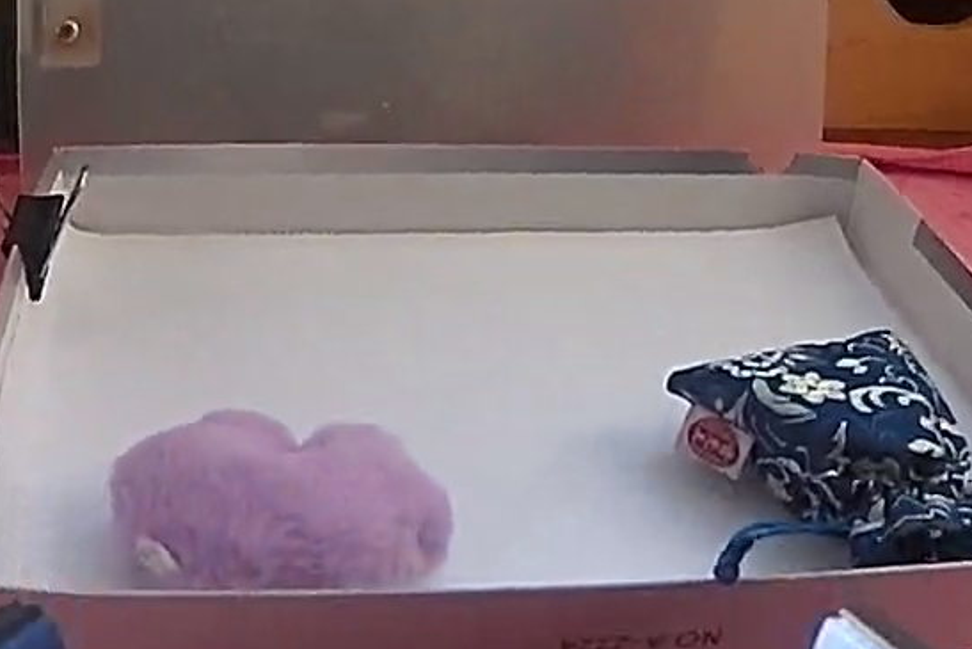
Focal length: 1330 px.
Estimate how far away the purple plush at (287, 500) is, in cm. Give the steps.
Physical span ≈ 7.8 cm
Edge pixels: (111, 500), (450, 500)
Apparent span = 450 - 111 = 339 px
Depth = focal length · physical span / apparent span = 1330 · 7.8 / 339 = 30.6 cm
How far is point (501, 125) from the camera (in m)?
0.52
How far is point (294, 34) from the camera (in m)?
0.49
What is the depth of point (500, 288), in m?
0.44
